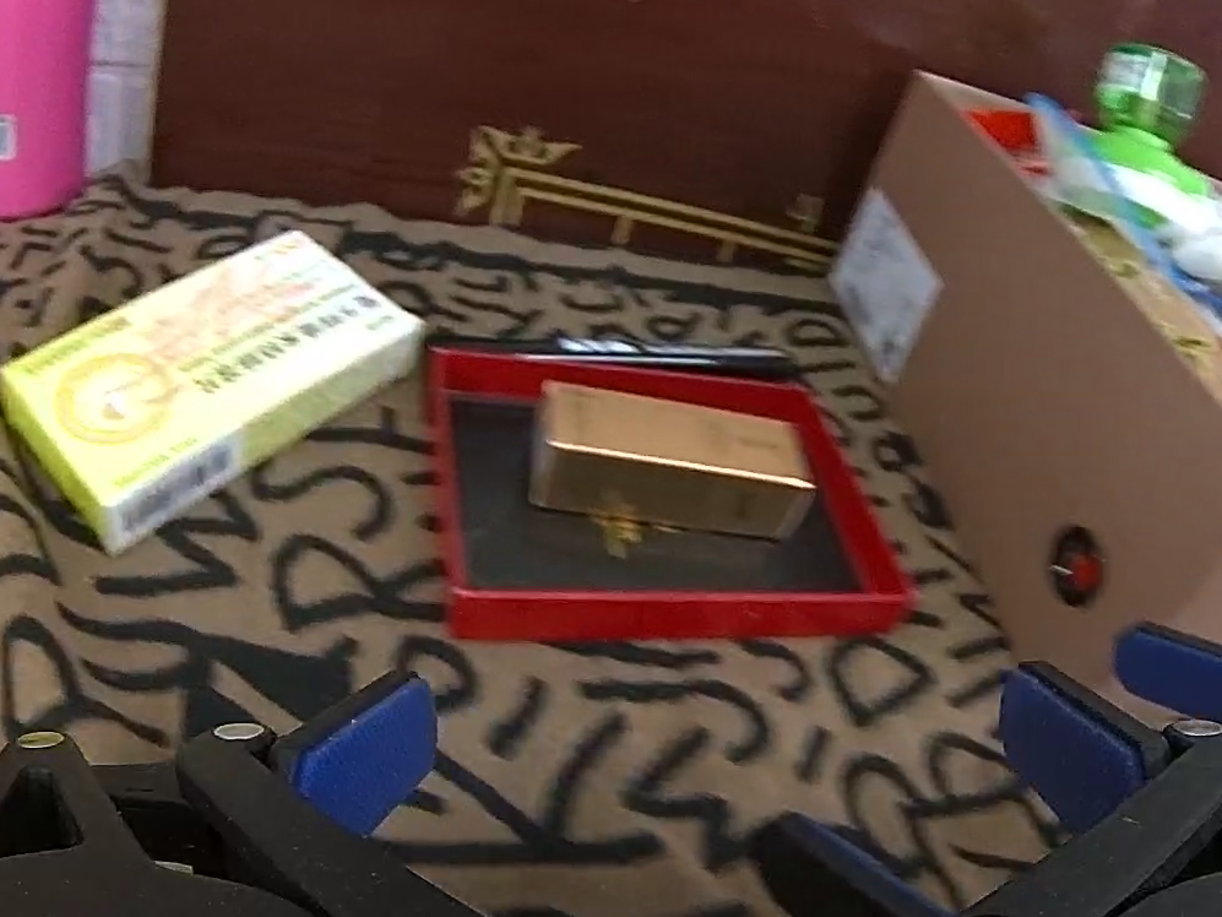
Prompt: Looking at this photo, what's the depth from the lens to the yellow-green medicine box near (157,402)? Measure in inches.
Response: around 8.6 inches

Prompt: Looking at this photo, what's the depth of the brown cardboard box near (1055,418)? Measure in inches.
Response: around 11.5 inches

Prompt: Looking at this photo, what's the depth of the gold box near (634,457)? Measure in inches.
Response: around 10.4 inches

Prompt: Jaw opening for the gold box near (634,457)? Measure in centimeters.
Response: around 3.8 centimeters

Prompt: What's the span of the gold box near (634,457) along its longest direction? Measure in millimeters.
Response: around 86 millimeters

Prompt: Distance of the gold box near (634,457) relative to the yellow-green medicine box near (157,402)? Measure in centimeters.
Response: around 13.9 centimeters

